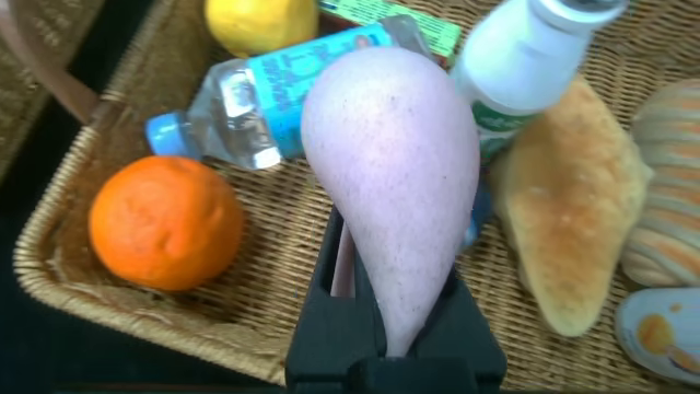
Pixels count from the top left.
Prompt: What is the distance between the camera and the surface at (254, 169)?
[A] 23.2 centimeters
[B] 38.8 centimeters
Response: [A] 23.2 centimeters

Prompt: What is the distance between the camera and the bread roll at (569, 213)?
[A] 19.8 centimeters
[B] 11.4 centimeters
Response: [A] 19.8 centimeters

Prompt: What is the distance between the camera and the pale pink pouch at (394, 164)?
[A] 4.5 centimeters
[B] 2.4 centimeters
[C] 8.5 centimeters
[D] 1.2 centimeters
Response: [C] 8.5 centimeters

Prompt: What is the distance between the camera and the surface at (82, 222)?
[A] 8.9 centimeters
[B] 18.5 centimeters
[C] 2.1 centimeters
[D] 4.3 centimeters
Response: [B] 18.5 centimeters

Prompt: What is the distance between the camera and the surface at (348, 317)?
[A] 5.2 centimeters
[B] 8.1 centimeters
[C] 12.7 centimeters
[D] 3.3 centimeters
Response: [B] 8.1 centimeters

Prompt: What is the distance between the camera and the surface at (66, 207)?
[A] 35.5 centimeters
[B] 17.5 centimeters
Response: [B] 17.5 centimeters

